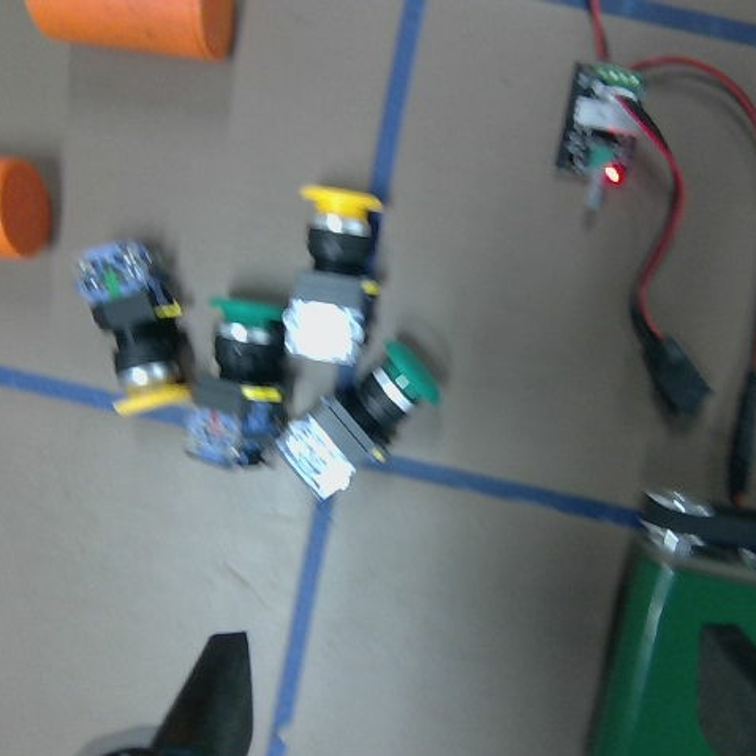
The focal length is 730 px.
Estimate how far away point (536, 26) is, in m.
0.35
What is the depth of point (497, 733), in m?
0.39
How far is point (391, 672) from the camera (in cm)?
39.3
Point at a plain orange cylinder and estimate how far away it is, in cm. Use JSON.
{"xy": [170, 27], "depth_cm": 32.4}
